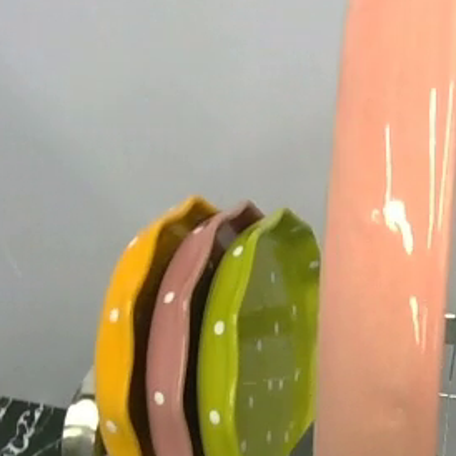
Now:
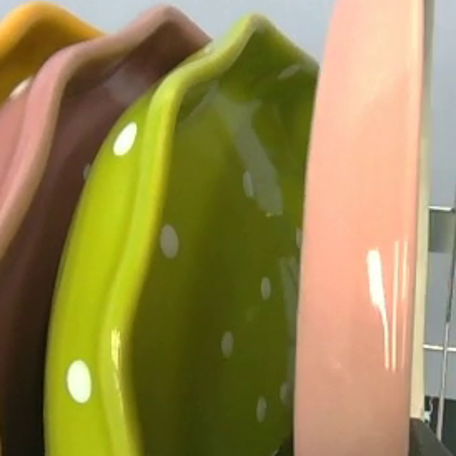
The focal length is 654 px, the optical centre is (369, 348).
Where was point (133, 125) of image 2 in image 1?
[242, 246]
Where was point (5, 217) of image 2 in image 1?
[198, 272]
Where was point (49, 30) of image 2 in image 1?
[198, 207]
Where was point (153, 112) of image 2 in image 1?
[250, 242]
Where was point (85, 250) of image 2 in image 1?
[223, 285]
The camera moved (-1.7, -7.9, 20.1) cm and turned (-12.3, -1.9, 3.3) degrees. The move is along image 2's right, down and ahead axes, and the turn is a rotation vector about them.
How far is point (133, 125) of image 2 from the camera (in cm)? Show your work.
Same point in image 1: (242, 246)
Lens distortion: small
Corrected for the turn = (242, 246) rotated by (12.3, 1.9, -3.3) degrees = (248, 103)
Parallax in x = 248 − 133 = 115 px
Pixels from centre = 248 − 369 = -121 px
Depth = (focal length × move right − pixels from centre × move ahead) / parallax = (654 × (-1.7) − (-121) × 20.1) / 115 = (-1111.8 − (-2432.1)) / 115 = 1320.3 / 115 = 11.5 cm
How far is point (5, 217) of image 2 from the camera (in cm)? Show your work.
Same point in image 1: (198, 272)
Lens distortion: small
Corrected for the turn = (198, 272) rotated by (12.3, 1.9, -3.3) degrees = (205, 135)
Parallax in x = 205 − 5 = 200 px
Pixels from centre = 205 − 369 = -164 px
Depth = (focal length × move right − pixels from centre × move ahead) / parallax = (654 × (-1.7) − (-164) × 20.1) / 200 = (-1111.8 − (-3296.4)) / 200 = 2184.6 / 200 = 10.9 cm
